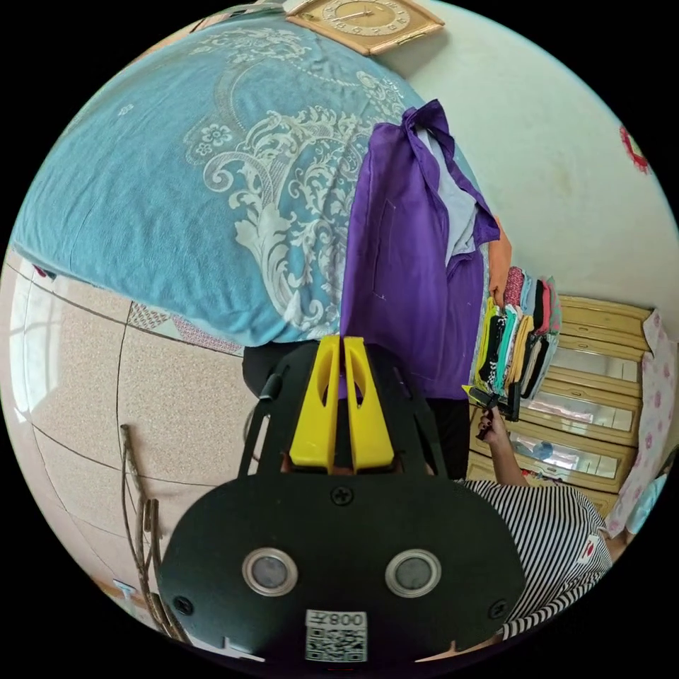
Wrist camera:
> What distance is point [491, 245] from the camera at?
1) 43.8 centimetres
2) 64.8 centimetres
2)
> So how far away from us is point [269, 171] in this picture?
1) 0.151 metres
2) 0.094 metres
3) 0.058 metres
1)
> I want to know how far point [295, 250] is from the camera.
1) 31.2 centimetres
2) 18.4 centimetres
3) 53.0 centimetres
2)
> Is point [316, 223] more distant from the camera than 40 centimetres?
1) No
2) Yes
1)
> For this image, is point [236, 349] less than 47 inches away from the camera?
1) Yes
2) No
1)
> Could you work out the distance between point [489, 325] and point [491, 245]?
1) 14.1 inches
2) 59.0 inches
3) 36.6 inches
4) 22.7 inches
1)
